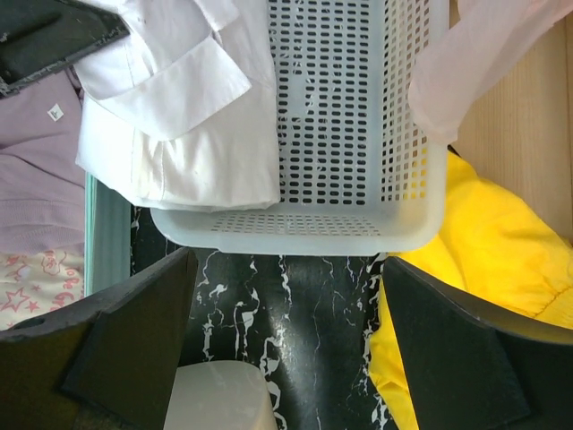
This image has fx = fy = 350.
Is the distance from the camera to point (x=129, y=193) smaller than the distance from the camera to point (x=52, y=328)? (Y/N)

N

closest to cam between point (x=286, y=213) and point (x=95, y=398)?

Point (x=95, y=398)

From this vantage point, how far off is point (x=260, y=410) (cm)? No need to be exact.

27 cm

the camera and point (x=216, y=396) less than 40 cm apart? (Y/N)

Y

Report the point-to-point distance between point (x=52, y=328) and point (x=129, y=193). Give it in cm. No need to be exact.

21 cm

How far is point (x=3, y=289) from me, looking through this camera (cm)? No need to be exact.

33 cm

